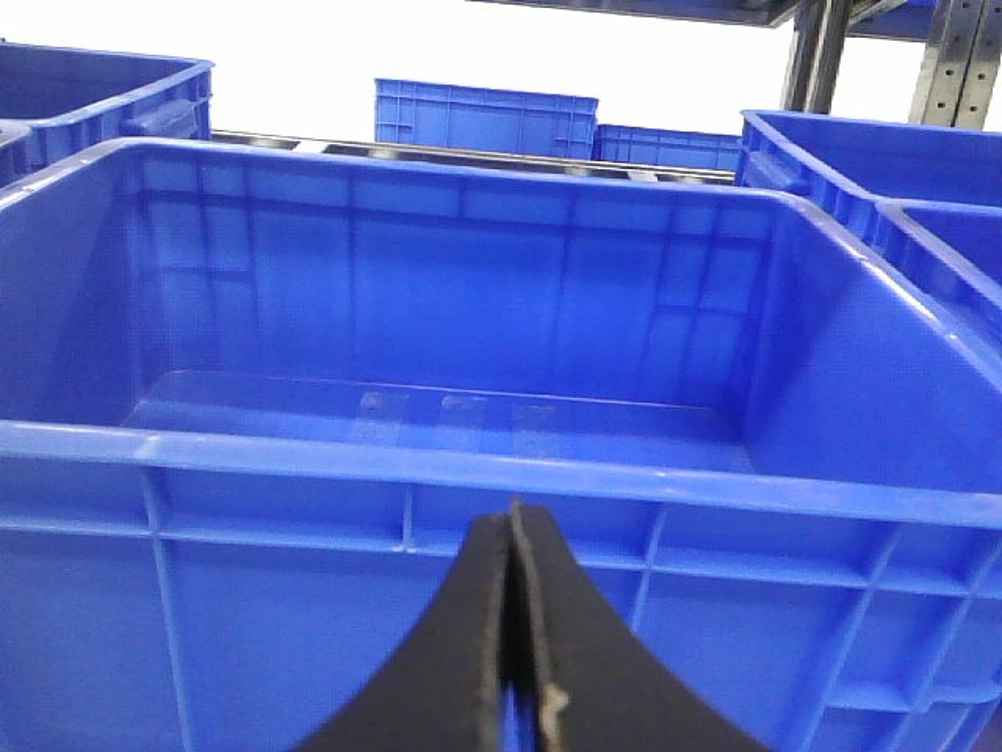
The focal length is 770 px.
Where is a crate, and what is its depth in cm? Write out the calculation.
Position in the image: (415, 113)
Edge pixels: (377, 109), (593, 129)
Apparent span = sqrt((593 - 377)^2 + (129 - 109)^2) = 217 px
Real span: about 43.4 cm
Depth = focal length * real span / apparent span = 770 * 43.4 / 217 = 154.0 cm
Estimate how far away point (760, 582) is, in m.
0.222
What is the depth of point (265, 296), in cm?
51.4
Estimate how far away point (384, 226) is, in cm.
49.1
